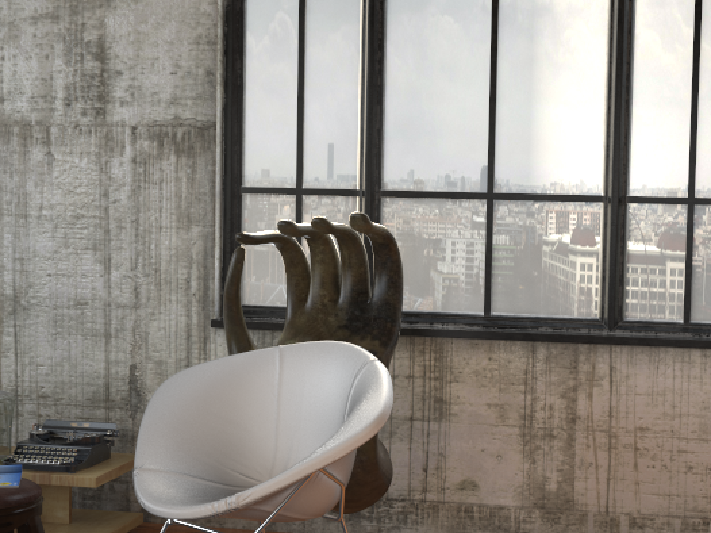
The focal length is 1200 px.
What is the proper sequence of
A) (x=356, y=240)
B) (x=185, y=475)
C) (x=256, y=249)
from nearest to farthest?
(x=185, y=475) → (x=356, y=240) → (x=256, y=249)

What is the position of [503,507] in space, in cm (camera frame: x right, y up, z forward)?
(66, -108, 531)

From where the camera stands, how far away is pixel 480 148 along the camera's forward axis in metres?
5.37

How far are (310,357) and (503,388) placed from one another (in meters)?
1.28

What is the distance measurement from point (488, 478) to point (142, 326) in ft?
5.76

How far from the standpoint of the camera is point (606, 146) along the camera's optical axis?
5217 mm

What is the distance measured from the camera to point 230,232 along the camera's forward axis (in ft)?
18.5

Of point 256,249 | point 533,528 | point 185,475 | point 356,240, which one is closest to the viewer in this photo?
point 185,475

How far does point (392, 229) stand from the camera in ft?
18.0

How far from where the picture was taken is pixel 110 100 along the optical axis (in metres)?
5.68

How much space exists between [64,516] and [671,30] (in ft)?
11.2

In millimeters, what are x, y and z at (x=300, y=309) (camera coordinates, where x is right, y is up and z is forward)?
(-226, -179, 5074)

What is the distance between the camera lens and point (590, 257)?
5268 mm

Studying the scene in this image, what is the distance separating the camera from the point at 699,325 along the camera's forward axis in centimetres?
515

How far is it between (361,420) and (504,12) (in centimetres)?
235

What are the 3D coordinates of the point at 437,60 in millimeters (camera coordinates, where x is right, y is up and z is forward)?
(370, 927, 5392)

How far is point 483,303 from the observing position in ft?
17.7

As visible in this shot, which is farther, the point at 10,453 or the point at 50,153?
the point at 50,153

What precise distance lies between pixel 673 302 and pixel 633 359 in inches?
12.5

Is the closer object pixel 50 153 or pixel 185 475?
pixel 185 475

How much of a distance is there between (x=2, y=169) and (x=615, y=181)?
2869mm

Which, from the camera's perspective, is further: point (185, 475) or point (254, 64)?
point (254, 64)

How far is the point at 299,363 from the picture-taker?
4334 millimetres
